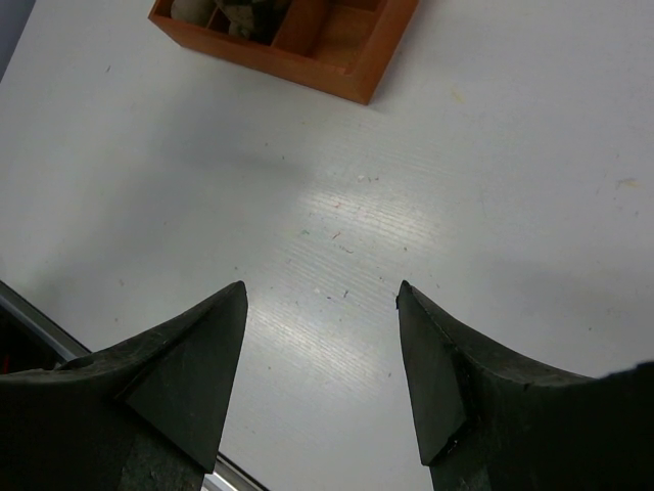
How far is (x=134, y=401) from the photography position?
0.068 m

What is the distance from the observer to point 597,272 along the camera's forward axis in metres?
0.279

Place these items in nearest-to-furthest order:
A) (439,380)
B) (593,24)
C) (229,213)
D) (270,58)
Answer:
(439,380)
(593,24)
(270,58)
(229,213)

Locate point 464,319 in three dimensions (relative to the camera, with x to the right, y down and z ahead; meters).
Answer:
(0.099, 0.058, 0.307)

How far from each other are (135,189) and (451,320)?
0.448 metres

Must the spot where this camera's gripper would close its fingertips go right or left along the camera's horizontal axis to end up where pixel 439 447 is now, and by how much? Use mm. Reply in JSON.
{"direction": "right", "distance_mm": 28}

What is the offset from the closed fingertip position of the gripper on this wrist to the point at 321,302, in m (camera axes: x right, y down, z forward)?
(-0.007, 0.033, 0.203)

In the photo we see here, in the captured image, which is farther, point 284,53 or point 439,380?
point 284,53

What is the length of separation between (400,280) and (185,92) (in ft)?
1.076

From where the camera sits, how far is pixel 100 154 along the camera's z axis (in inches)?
19.40

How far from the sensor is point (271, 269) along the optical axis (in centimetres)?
37.6

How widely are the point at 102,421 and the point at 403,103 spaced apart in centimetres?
34.5

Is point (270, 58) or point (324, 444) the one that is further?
point (270, 58)

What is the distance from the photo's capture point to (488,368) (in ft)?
0.239

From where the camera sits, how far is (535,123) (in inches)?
12.24

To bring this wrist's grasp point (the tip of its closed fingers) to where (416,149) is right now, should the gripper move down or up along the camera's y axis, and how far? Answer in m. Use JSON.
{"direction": "up", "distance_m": 0.099}

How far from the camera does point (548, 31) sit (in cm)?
31.9

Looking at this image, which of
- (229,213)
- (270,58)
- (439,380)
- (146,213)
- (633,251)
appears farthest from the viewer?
(146,213)

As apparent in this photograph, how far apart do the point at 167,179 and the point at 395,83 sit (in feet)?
0.873

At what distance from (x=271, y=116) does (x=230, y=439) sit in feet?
1.022

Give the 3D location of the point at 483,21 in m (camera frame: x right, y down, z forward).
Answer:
(0.127, -0.189, 0.341)

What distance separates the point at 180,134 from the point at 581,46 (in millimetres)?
392

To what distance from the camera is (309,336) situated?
351 mm

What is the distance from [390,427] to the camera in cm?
31.3

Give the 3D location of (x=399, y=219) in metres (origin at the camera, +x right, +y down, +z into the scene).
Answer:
(0.054, -0.020, 0.339)

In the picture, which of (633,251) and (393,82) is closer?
(633,251)

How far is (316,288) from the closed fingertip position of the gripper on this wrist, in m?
0.208
